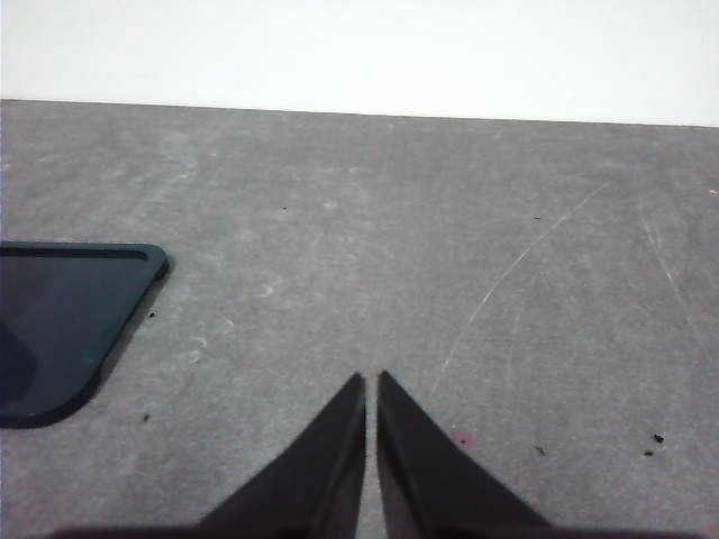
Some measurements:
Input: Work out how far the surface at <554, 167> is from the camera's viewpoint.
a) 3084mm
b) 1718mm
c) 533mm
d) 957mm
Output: c)
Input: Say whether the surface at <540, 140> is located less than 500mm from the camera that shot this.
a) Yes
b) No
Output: b)
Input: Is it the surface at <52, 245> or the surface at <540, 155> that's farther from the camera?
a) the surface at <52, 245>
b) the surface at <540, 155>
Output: b)
